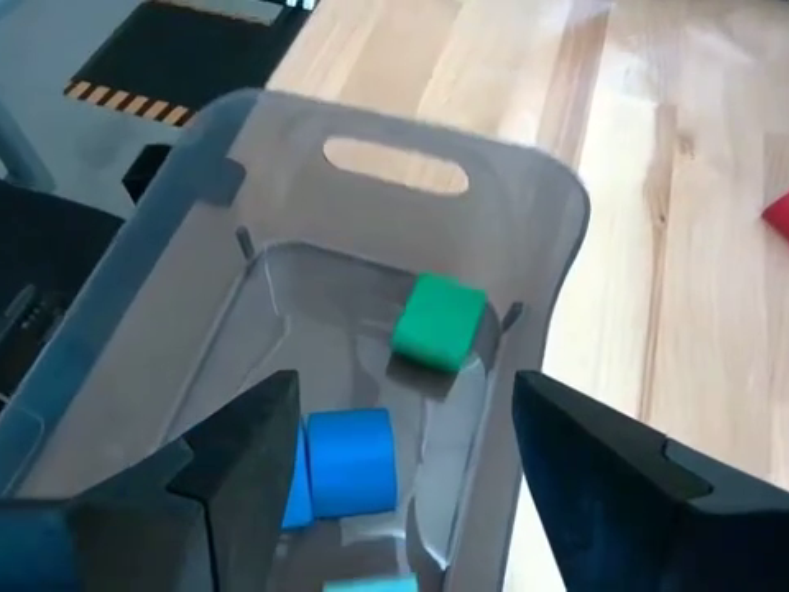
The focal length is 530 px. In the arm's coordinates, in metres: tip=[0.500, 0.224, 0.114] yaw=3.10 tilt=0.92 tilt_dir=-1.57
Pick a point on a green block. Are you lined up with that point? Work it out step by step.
Green block: pixel (439, 321)
Spot straight below the gripper: (402, 486)
Gap right in the image: about 0.016 m
Gap up in the image: about 0.062 m
Image right, in the arm's axes = (cos(yaw), sin(yaw)) = (cos(3.10), sin(3.10)) = (-0.999, 0.042)
Image up, in the arm's axes = (-sin(yaw), cos(yaw)) = (-0.042, -0.999)
Move = gap right * image right + gap up * image up = 0.016 * (-0.999, 0.042) + 0.062 * (-0.042, -0.999) = (-0.019, -0.061) m
Target = tip + move = (0.500, 0.224) + (-0.019, -0.061) = (0.481, 0.163) m
Length of the move = sqrt((-0.019)^2 + (-0.061)^2) = 0.064 m
Lined up (within 0.02 m)? 0.064 >= 0.02, so no
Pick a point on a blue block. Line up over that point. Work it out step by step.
Blue block: pixel (350, 461)
Spot straight below the gripper: (402, 486)
Gap right in the image: about -0.017 m
Gap up in the image: about 0.007 m
Image right, in the arm's axes = (cos(yaw), sin(yaw)) = (cos(3.10), sin(3.10)) = (-0.999, 0.042)
Image up, in the arm's axes = (-sin(yaw), cos(yaw)) = (-0.042, -0.999)
Move = gap right * image right + gap up * image up = -0.017 * (-0.999, 0.042) + 0.007 * (-0.042, -0.999) = (0.017, -0.008) m
Target = tip + move = (0.500, 0.224) + (0.017, -0.008) = (0.517, 0.216) m
Length of the move = sqrt(0.017^2 + (-0.008)^2) = 0.019 m
Lined up before the move (within 0.02 m)? 0.019 < 0.02, so yes
